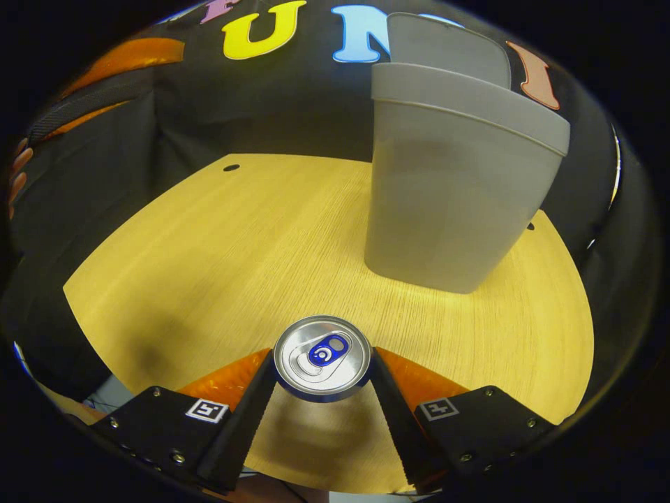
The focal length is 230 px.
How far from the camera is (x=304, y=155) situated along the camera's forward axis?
25.45 inches

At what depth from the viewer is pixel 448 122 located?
0.138 m

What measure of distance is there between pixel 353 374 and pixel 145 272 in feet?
1.278

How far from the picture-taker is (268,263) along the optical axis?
0.313 m

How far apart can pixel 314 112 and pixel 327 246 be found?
475mm

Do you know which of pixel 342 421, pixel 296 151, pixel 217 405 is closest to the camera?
pixel 217 405

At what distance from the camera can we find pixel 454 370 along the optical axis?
0.195 m

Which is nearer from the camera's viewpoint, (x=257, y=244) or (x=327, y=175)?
(x=257, y=244)

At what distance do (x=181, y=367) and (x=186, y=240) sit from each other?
262 mm

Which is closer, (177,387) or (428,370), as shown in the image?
(428,370)

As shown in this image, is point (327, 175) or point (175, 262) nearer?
point (175, 262)

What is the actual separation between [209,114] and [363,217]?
0.703m

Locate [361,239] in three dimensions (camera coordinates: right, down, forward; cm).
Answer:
(4.2, -2.2, 35.5)

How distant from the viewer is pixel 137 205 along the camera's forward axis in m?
0.738

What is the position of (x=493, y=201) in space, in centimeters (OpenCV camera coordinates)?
(15.6, -5.7, 17.2)

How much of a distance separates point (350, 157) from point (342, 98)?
21.0 cm

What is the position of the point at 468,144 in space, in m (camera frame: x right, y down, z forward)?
(0.116, -0.104, 0.145)

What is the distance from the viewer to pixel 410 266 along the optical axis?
271mm

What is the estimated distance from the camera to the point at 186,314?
0.241 metres

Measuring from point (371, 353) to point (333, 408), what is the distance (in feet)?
0.362

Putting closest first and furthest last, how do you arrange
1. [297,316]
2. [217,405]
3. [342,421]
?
[217,405], [342,421], [297,316]

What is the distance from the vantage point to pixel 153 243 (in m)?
0.340

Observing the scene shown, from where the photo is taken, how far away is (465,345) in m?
0.217
